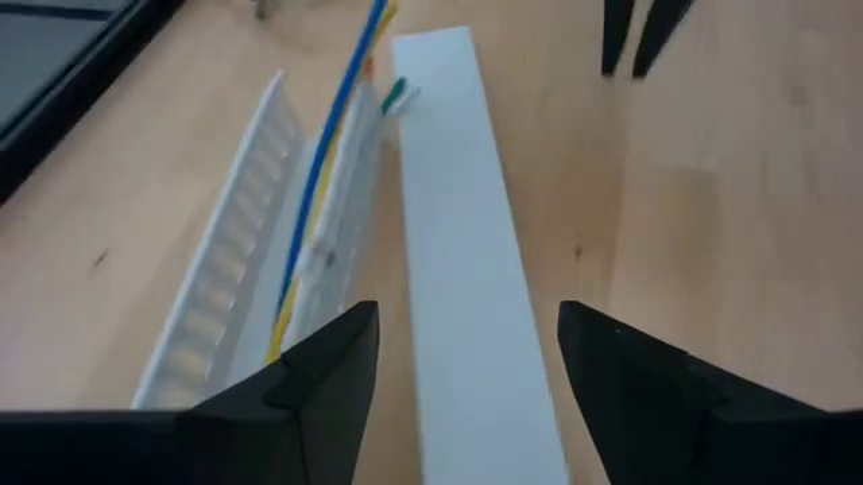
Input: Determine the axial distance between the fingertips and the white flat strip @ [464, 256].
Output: about 88 millimeters
